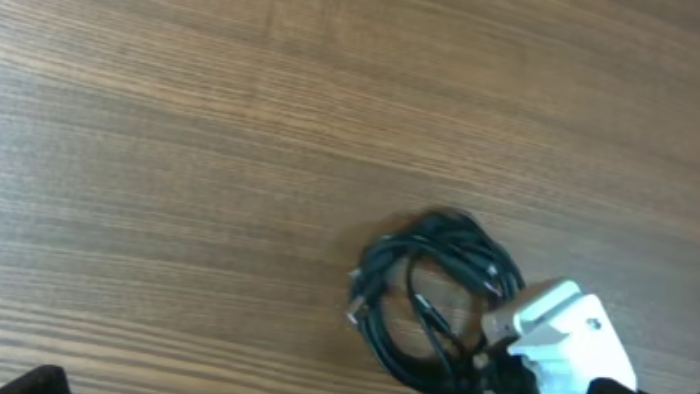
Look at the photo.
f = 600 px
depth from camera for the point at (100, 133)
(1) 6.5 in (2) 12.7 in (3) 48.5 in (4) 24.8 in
2
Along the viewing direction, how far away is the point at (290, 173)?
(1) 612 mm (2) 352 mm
2
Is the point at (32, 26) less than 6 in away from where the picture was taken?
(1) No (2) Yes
1
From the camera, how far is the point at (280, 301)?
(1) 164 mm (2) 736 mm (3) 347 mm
3
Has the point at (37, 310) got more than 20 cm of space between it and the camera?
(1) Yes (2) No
1
